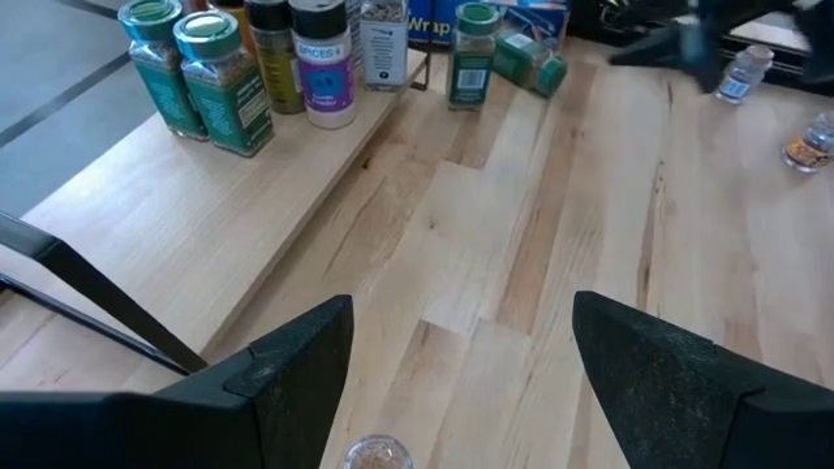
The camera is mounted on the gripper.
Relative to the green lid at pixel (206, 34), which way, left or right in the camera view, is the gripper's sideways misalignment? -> right
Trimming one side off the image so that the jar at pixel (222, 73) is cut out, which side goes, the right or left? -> left
